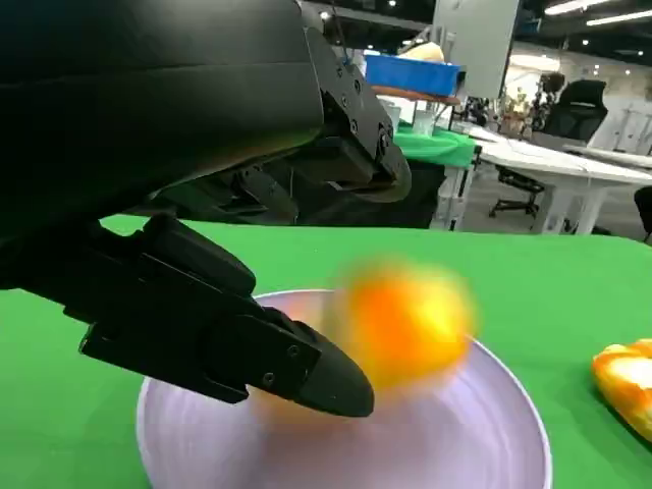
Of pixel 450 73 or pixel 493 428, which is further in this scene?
pixel 450 73

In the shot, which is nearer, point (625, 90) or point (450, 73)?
point (450, 73)

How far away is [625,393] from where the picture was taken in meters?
0.23

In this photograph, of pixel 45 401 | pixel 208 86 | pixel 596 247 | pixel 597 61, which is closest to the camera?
pixel 208 86

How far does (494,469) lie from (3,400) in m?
0.25

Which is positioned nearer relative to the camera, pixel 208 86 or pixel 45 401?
pixel 208 86

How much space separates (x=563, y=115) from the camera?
3266 mm

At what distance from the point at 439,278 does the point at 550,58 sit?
19.730ft

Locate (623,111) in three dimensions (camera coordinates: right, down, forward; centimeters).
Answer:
(380.1, -175.6, 515.4)

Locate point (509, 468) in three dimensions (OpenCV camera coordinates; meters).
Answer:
(0.084, 0.106, 0.188)

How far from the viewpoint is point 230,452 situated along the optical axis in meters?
0.19

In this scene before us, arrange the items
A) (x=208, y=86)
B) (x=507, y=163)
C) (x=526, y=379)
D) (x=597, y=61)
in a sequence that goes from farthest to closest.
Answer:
(x=597, y=61)
(x=507, y=163)
(x=526, y=379)
(x=208, y=86)

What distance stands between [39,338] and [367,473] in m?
0.22

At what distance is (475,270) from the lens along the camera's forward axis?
44.1 centimetres

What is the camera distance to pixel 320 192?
93.8cm

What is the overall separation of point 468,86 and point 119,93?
1.49 metres

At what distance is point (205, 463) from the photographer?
0.18 meters

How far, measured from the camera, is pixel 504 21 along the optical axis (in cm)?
117.6

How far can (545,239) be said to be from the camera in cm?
58.7

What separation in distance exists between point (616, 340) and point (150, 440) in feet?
1.15

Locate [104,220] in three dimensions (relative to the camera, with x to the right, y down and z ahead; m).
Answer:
(-0.258, -0.029, 0.453)

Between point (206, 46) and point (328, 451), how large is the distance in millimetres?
186

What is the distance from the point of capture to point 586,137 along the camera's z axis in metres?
3.07
